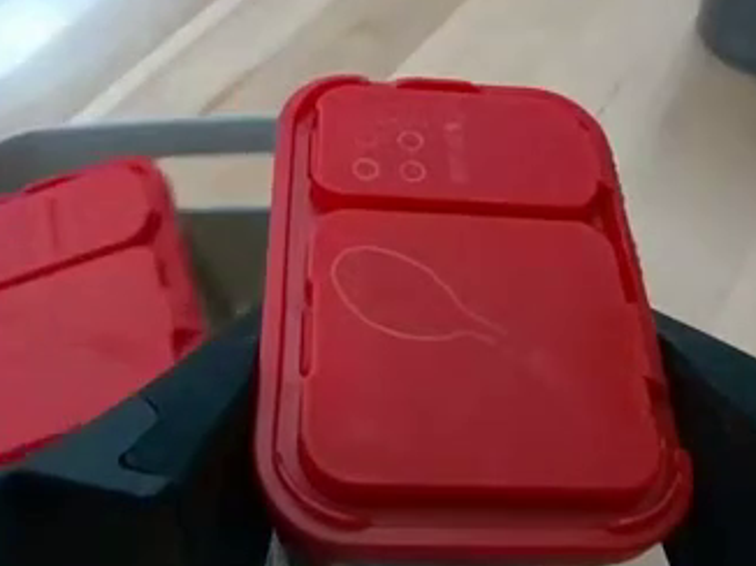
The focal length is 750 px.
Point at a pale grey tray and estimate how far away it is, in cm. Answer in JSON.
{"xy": [82, 147], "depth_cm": 18.1}
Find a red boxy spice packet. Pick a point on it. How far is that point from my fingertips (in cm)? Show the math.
Where the fingertips would meet: pixel (436, 341), depth ≈ 11.0 cm
Red boxy spice packet: pixel (464, 353), depth ≈ 8.2 cm
Ahead = object depth - fingertip depth = 8.2 - 11.0 = -2.8 cm
Right of the fingertips ≈ 0.1 cm
Down from the fingertips ≈ -0.3 cm
Distance = sqrt(ahead^2 + right^2 + down^2) = sqrt((-2.8)^2 + 0.1^2 + (-0.3)^2) = 2.8 cm
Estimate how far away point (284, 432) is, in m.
0.078
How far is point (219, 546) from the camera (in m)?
0.071
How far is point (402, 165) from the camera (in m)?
0.098
